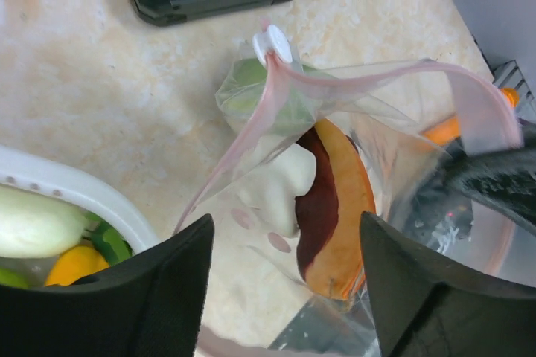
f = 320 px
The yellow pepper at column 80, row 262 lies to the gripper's left.
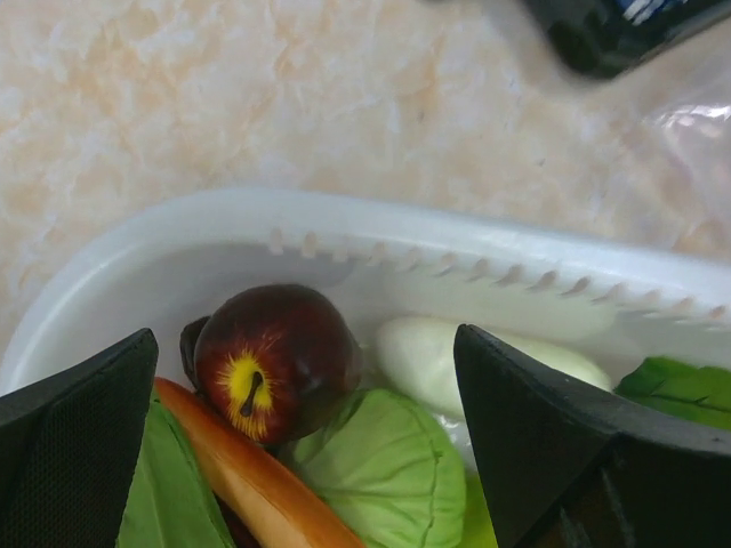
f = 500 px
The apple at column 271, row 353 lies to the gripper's left.
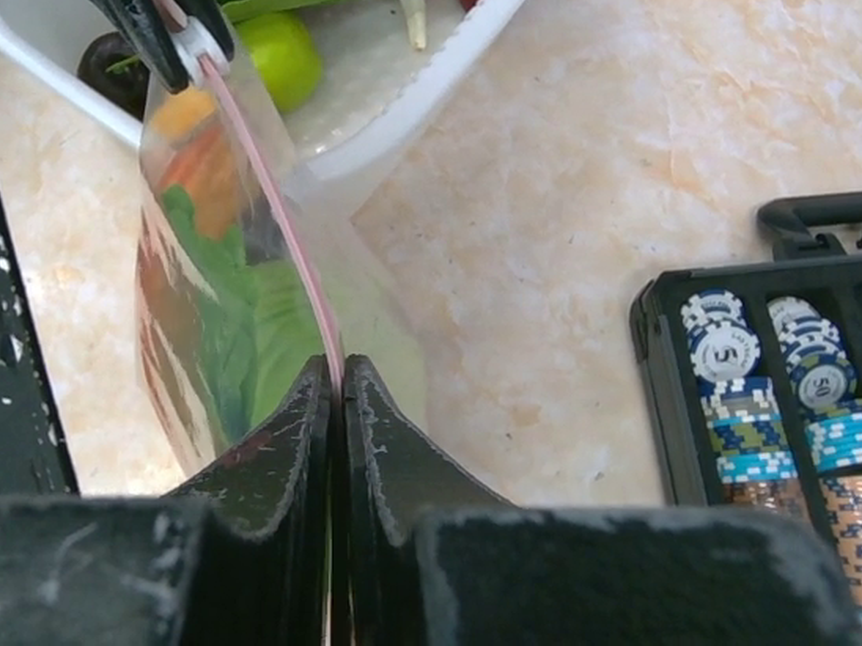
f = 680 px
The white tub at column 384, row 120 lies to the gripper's right.
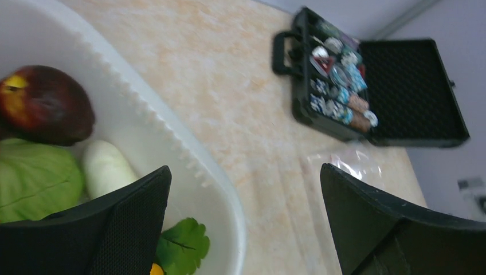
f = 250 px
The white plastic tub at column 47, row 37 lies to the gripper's left.
